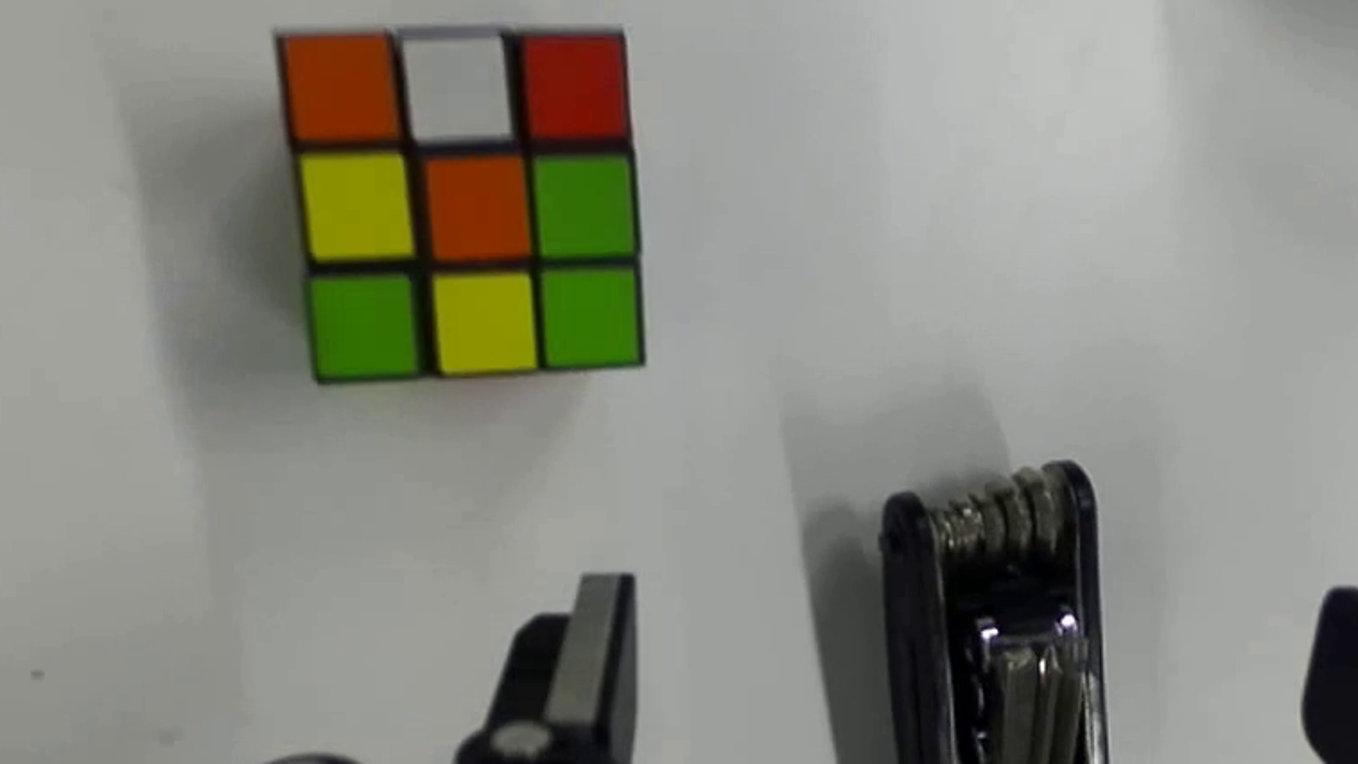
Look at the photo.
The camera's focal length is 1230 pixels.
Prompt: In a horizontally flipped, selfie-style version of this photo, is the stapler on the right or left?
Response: left

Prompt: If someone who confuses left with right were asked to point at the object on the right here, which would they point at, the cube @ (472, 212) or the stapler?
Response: the cube

